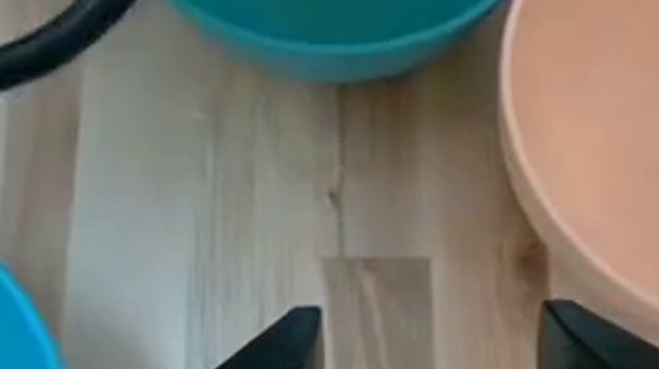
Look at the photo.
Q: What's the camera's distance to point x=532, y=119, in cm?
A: Estimated at 29.2 centimetres.
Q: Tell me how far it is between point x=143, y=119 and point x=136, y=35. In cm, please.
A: Looks like 3.6 centimetres.
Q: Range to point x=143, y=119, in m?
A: It's about 0.306 metres away.
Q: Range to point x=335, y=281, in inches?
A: The depth is 11.3 inches.
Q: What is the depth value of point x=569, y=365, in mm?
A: Depth: 91 millimetres.
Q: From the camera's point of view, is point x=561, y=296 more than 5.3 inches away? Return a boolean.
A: true
